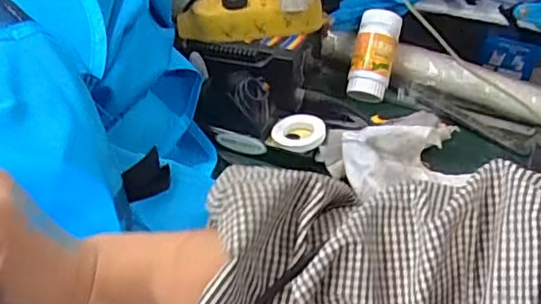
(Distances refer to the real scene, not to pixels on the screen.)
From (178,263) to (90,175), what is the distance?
3.72 inches

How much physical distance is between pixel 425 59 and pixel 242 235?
566 mm

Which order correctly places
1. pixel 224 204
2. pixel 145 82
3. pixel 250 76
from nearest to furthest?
pixel 224 204 < pixel 145 82 < pixel 250 76

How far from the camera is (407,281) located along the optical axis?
0.285 m

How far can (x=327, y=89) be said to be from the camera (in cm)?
82.1

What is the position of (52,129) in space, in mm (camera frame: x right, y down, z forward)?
(-125, -12, 337)

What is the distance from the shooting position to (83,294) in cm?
26.1

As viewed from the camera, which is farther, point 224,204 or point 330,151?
point 330,151

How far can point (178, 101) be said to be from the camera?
0.649 meters

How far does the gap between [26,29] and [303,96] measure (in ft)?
1.247

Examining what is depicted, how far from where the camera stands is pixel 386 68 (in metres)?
0.721

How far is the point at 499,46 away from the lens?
1024mm

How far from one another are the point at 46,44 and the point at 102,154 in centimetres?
7.9

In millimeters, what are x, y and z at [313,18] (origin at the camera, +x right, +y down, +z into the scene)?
(53, -158, 701)

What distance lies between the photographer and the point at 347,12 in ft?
2.457

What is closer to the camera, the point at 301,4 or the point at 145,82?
the point at 145,82

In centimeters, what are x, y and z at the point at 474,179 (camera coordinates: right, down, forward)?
(10.5, 1.5, 28.8)

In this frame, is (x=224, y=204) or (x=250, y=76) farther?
(x=250, y=76)

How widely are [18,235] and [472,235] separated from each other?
0.210 metres

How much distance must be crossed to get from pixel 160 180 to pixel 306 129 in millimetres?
333

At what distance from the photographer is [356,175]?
605 mm

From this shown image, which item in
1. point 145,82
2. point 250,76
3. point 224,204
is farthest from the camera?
point 250,76

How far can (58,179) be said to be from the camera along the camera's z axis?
12.66 inches
